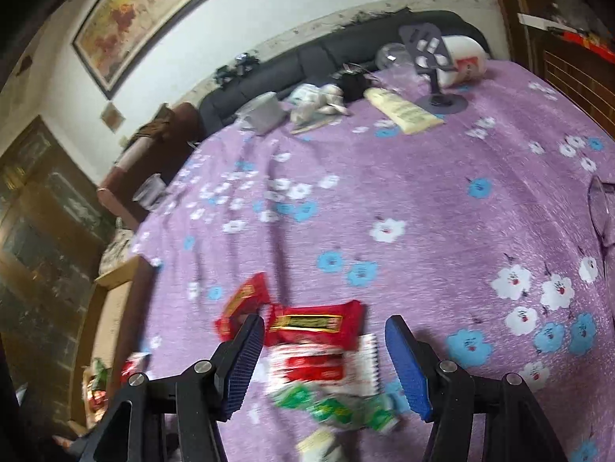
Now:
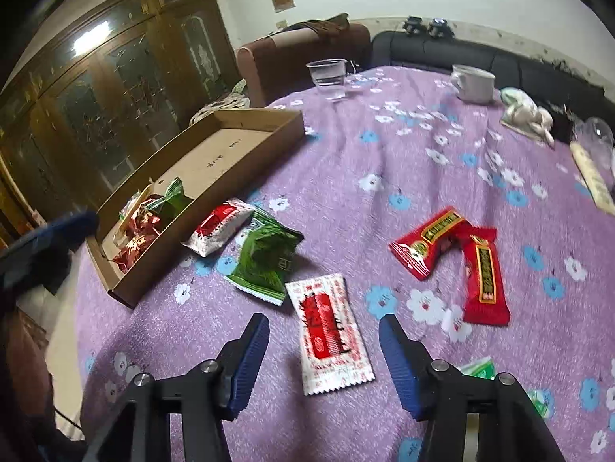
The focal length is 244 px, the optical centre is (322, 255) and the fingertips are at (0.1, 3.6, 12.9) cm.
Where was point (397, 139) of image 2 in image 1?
[207, 229]
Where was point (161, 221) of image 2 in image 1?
[107, 392]
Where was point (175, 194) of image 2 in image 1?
[100, 371]
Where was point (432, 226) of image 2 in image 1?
[226, 308]
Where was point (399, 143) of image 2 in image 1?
[209, 233]
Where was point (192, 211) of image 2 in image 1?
[114, 377]
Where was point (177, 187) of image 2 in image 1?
[98, 365]
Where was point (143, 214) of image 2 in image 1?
[93, 394]
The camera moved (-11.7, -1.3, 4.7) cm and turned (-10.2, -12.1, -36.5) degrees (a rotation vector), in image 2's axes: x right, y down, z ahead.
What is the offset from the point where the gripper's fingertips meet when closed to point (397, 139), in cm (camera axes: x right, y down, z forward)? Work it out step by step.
Same point in image 1: (207, 229)
Lens distortion: too large to triangulate
Depth: about 25.6 cm
Right of the camera: about 8.9 cm
Down from the camera: about -13.8 cm
Offset = (right, down, depth) - fingertips = (8.9, -13.8, 25.6) - (0.1, 3.6, 12.9) = (8.8, -17.4, 12.7) cm
Would closing now pinch that exact spot? no
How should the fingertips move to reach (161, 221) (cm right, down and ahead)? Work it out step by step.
Same point in image 1: (107, 392)
Lens distortion: too large to triangulate
Depth: about 22.9 cm
Right of the camera: about -18.1 cm
Down from the camera: about -3.8 cm
Offset = (right, down, depth) - fingertips = (-18.1, -3.8, 22.9) - (0.1, 3.6, 12.9) = (-18.2, -7.4, 10.0) cm
Would closing now pinch that exact spot? no
